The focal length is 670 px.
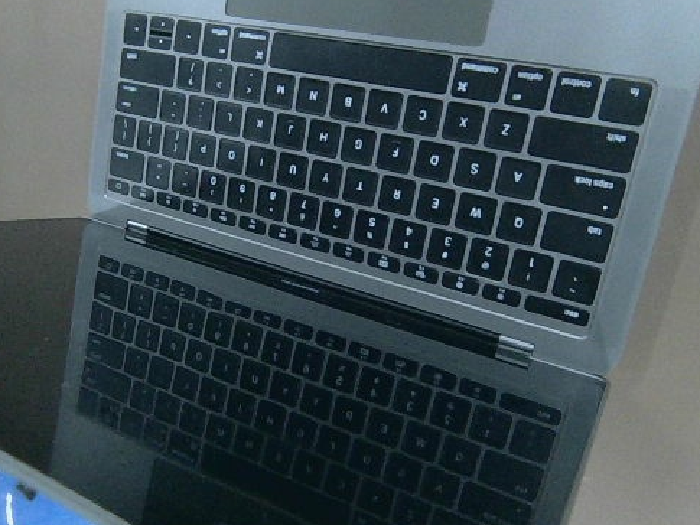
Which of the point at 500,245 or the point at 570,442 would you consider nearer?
the point at 570,442

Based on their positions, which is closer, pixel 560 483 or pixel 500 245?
pixel 560 483

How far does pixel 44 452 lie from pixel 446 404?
128 millimetres

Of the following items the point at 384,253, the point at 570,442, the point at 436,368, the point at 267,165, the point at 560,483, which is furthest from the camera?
the point at 267,165

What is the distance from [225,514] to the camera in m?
0.15

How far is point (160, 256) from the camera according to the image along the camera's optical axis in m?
0.35

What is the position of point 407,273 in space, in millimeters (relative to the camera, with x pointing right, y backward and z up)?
(27, -312, -5)

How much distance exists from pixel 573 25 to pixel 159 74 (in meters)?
0.21

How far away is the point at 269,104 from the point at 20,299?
0.15m

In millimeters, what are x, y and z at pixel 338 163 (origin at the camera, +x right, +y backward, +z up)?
(-6, -321, 48)

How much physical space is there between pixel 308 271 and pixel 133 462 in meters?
0.18

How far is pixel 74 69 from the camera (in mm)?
400

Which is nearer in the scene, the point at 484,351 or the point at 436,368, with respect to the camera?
the point at 436,368

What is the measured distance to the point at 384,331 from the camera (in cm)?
29.9

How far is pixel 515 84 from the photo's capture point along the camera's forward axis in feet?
0.92

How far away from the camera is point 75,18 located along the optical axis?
394 millimetres

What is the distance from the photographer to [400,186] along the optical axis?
308mm

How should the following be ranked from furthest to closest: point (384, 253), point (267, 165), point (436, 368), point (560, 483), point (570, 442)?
point (267, 165), point (384, 253), point (436, 368), point (570, 442), point (560, 483)

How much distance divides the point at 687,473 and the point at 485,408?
0.11 meters

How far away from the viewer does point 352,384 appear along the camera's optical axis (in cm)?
23.3

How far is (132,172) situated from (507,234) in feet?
0.71

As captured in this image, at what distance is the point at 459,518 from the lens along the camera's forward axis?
0.16 metres

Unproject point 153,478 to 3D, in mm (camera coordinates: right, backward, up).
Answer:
(-46, -156, -51)
